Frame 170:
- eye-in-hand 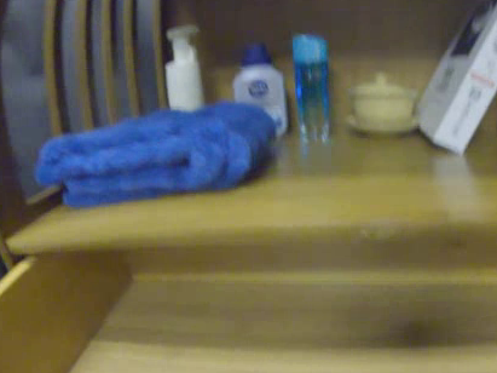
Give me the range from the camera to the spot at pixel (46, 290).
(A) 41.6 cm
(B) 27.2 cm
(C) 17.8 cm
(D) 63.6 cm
B
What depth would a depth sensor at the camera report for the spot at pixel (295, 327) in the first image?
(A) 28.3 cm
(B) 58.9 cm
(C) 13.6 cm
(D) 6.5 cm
A
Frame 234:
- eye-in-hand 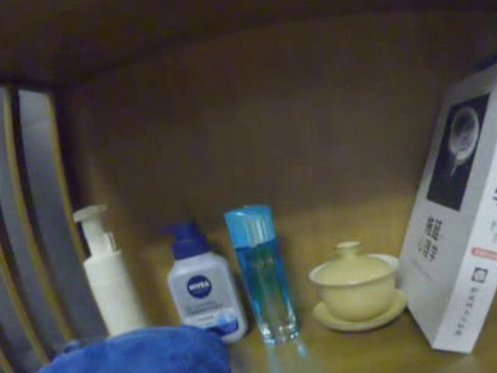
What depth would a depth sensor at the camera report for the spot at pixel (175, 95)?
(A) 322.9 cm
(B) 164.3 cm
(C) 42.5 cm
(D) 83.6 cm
C
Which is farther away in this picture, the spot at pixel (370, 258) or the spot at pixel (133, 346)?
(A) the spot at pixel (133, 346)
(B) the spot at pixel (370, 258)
B
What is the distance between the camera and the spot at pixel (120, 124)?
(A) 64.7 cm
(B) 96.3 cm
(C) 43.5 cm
C
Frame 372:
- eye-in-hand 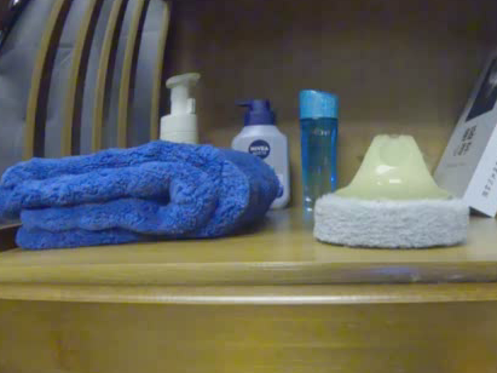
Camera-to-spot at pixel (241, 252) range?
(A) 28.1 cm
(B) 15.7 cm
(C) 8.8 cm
B
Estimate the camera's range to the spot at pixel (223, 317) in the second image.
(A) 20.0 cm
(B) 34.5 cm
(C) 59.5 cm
B
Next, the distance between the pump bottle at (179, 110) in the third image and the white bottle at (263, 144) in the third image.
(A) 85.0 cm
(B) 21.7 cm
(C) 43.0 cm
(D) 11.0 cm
D
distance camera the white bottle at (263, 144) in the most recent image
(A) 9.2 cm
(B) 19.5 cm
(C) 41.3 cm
C
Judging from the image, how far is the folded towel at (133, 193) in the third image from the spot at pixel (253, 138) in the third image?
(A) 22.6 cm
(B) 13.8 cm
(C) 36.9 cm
A
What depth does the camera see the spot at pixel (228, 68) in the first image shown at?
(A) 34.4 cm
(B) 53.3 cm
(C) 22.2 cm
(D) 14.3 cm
B
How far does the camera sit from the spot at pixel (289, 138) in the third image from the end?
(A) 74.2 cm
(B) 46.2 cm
B
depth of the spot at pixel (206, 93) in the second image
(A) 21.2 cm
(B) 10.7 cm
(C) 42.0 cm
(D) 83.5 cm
C
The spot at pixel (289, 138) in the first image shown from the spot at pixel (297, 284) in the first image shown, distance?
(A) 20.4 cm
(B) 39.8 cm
A
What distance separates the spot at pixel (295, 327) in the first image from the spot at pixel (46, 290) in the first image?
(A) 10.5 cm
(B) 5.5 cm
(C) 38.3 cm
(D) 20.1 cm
D
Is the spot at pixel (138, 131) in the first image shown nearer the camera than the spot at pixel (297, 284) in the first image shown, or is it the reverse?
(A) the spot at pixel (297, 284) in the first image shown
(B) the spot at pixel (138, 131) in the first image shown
B
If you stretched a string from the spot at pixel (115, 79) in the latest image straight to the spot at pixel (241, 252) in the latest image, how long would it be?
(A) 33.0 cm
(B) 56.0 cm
A
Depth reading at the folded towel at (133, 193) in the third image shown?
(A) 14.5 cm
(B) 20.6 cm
B
